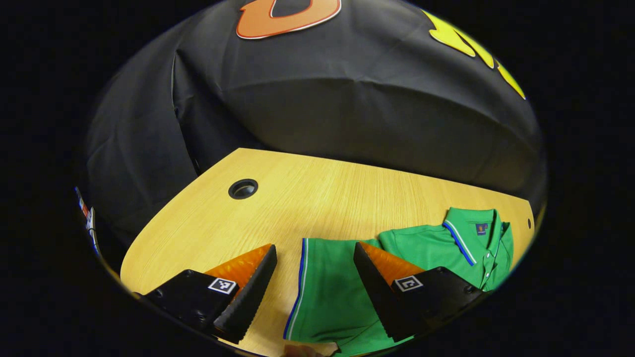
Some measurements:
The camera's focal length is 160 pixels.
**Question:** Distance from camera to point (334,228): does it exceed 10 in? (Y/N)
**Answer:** N.

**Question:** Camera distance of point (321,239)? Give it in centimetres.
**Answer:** 16.6 cm from the camera.

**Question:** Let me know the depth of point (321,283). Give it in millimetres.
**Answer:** About 124 mm.

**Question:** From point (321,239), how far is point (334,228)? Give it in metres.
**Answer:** Looks like 0.022 m.

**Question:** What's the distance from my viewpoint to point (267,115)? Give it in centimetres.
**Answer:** The camera is 28.5 cm from point (267,115).

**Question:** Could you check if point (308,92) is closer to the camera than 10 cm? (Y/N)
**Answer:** N.

